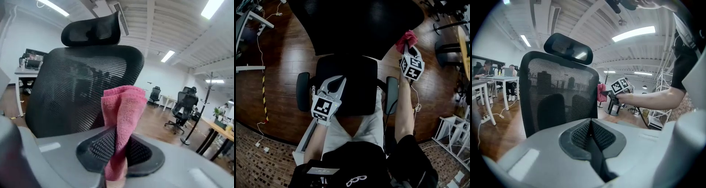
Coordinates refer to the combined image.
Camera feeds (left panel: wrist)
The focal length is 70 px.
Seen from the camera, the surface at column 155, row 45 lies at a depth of 235.6 centimeters.
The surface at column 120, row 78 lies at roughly 13.8 centimeters from the camera.
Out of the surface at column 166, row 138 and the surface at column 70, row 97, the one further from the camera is the surface at column 166, row 138.
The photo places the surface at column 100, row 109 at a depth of 12.7 centimeters.
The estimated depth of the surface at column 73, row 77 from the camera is 17.2 centimeters.
